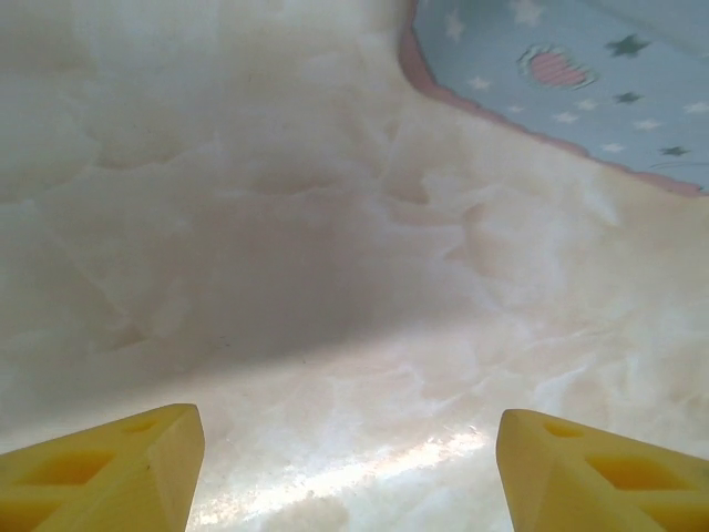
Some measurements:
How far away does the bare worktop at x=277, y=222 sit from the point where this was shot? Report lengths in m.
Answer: About 0.117 meters
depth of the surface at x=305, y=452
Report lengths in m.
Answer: About 0.125 meters
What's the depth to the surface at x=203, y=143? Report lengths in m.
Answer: About 0.111 meters
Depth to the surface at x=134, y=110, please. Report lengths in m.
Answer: About 0.106 meters
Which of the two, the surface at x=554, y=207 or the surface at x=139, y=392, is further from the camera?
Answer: The surface at x=554, y=207
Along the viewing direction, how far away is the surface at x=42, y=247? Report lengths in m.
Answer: About 0.104 meters
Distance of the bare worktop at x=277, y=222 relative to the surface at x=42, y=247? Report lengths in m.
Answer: About 0.057 meters
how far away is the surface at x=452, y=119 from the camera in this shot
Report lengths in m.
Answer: About 0.127 meters
